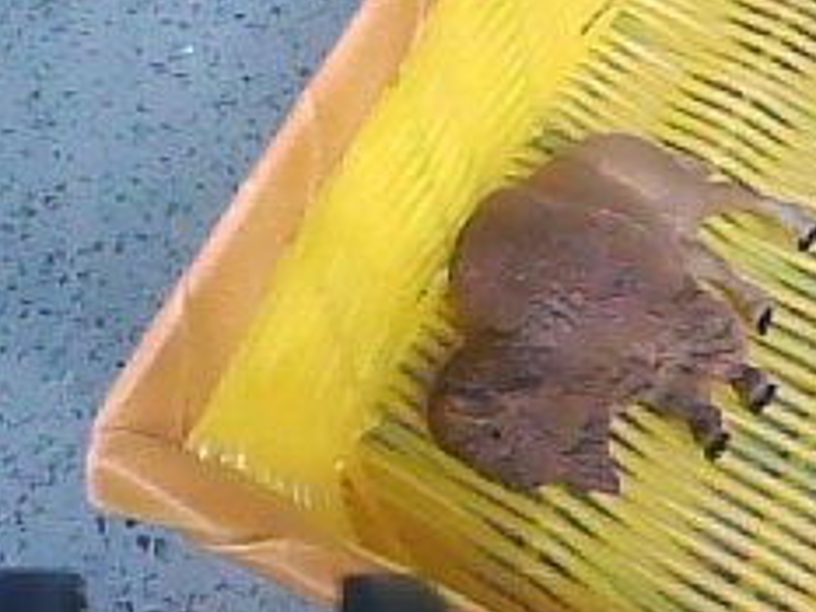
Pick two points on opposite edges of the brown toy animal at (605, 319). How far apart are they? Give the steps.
Physical size ≈ 5.6 cm
Edges: (449, 279), (751, 358)
Size in pixels = √((751 - 449)² + (358 - 279)²) = 312 px
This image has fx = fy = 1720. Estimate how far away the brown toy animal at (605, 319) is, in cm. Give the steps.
Distance = focal length · physical size / size in pixels = 1720 · 5.6 / 312 = 30.9 cm
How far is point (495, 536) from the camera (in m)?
0.315
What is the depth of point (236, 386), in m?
0.271
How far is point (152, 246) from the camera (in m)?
0.358
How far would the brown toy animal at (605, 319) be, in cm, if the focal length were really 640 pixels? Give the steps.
Distance = focal length · physical size / size in pixels = 640 · 5.6 / 312 = 11.5 cm
